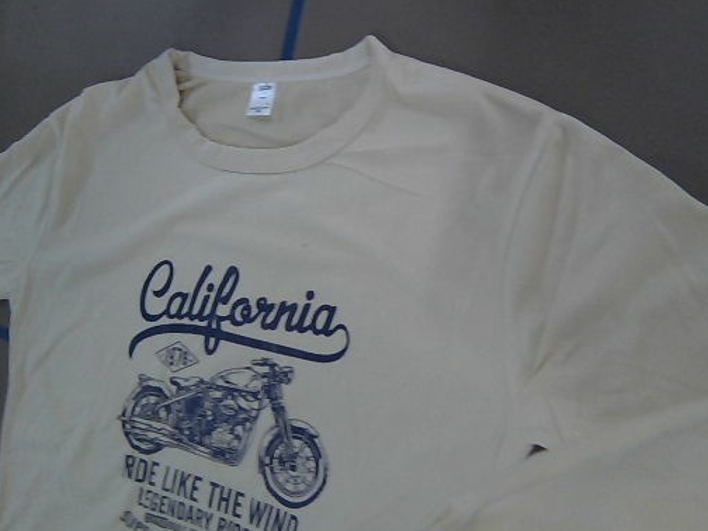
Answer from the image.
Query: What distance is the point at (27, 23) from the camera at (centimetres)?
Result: Around 57.4 cm
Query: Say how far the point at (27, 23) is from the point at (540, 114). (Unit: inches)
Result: Around 18.4 in
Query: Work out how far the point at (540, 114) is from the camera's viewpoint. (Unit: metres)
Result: Around 0.368 m
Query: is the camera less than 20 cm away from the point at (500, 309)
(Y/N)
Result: N
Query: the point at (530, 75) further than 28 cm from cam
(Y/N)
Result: Y
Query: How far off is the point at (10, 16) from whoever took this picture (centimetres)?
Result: Around 58.6 cm
